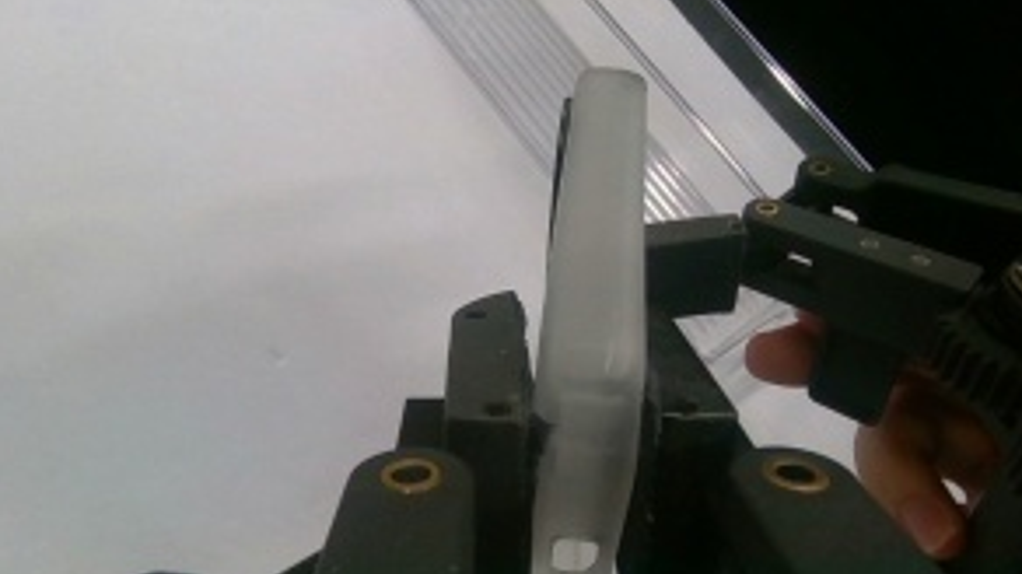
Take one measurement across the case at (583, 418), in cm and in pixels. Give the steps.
True span ≈ 1.1 cm
Edge pixels: (538, 415), (640, 424)
Span in pixels = √((640 - 538)² + (424 - 415)²) = 102 px
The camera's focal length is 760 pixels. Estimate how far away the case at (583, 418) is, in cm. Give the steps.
Distance = focal length × true span / span in pixels = 760 × 1.1 / 102 = 8.2 cm
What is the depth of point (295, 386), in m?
0.238
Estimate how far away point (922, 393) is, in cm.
17.8
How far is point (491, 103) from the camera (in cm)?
36.0
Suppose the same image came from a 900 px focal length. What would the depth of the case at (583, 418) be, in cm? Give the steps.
Distance = focal length × true span / span in pixels = 900 × 1.1 / 102 = 9.7 cm
